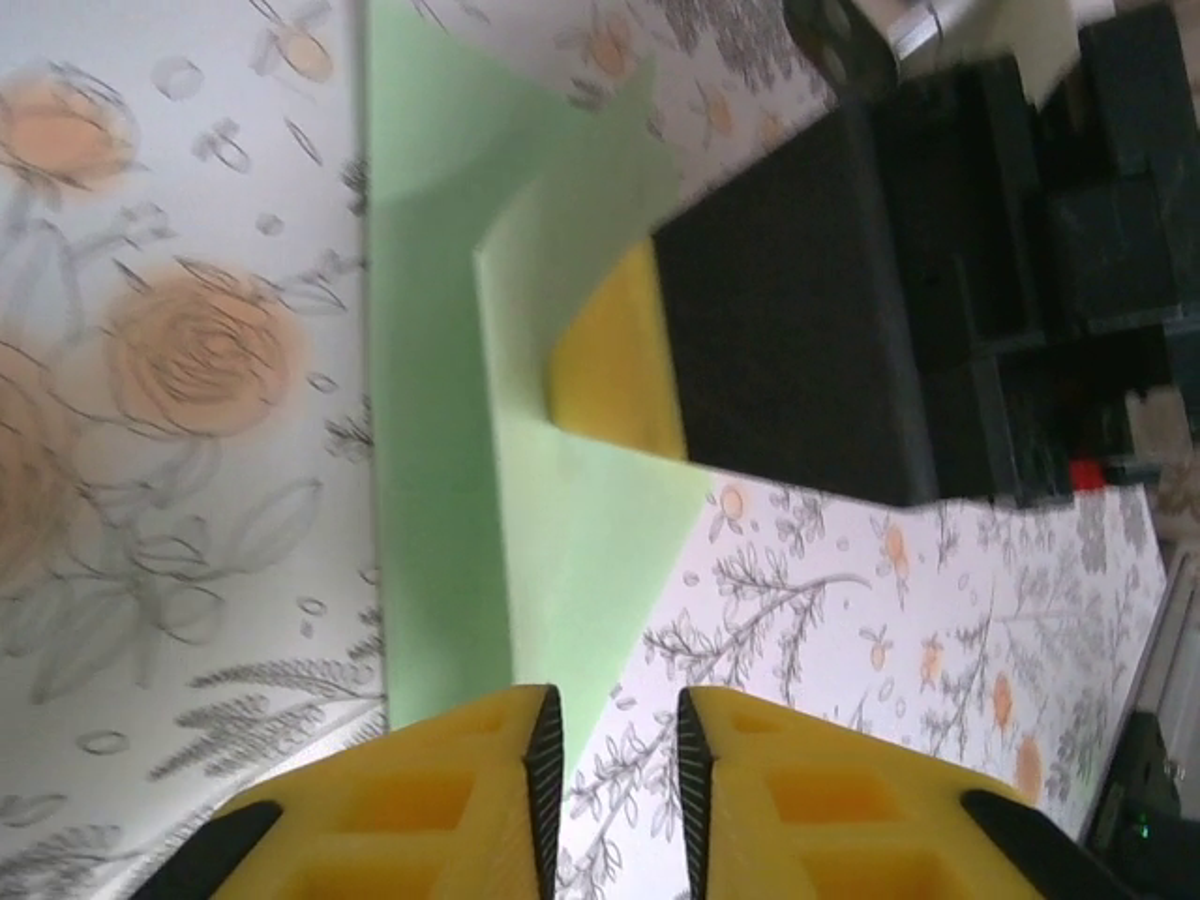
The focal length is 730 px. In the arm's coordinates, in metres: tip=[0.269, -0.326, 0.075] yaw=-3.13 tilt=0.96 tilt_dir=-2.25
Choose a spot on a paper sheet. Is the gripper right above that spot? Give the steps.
Paper sheet: pixel (432, 469)
Going straight down, the gripper lands at: (405, 691)
Offset right in the image ≈ 0.002 m
Offset up in the image ≈ 0.043 m
Image right, in the arm's axes = (cos(yaw), sin(yaw)) = (cos(-3.13), sin(-3.13)) = (-1.000, -0.012)
Image up, in the arm's axes = (-sin(yaw), cos(yaw)) = (0.012, -1.000)
Move = offset right × image right + offset up × image up = 0.002 × (-1.000, -0.012) + 0.043 × (0.012, -1.000) = (-0.001, -0.043) m
Goal = tip + move = (0.269, -0.326) + (-0.001, -0.043) = (0.268, -0.369) m
Distance to move = √((-0.001)² + (-0.043)²) = 0.043 m
Lined up (within 0.02 m)? 0.043 ≥ 0.02, so no
